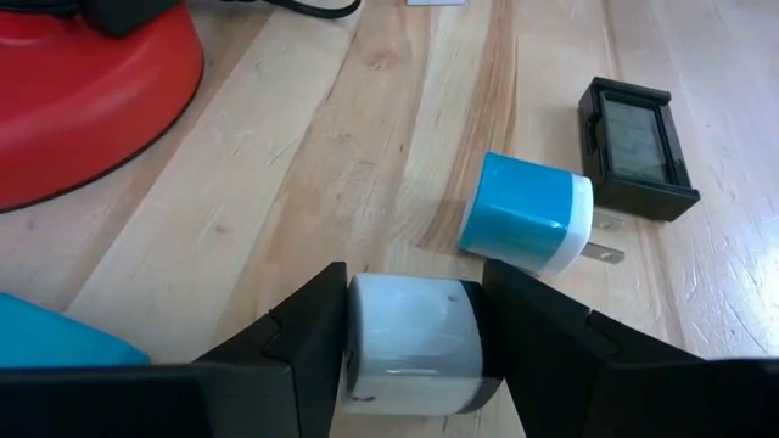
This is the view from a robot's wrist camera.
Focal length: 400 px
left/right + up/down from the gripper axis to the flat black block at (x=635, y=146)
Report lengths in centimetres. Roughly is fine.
It's 9 centimetres right and 3 centimetres up in the gripper's frame.
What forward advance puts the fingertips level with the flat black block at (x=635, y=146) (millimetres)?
About 62 millimetres.
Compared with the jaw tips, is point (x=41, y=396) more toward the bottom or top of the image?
Point (x=41, y=396) is nearer the bottom of the image than the jaw tips.
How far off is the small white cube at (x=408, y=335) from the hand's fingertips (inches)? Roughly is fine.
1 inch in a straight line.
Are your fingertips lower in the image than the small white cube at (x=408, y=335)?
No.
